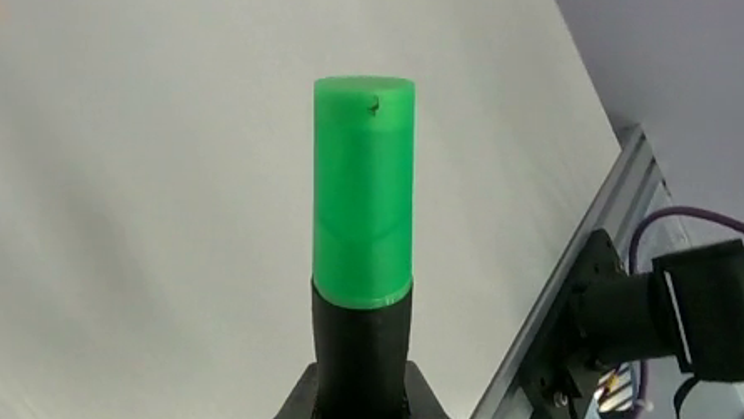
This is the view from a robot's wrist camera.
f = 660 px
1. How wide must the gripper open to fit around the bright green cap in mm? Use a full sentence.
The bright green cap is roughly 14 millimetres across.
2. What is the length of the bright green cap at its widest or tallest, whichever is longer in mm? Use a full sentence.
The object referred to as the bright green cap is roughly 34 millimetres long.
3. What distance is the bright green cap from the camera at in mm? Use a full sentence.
The camera sees the bright green cap at a depth of 90 millimetres.
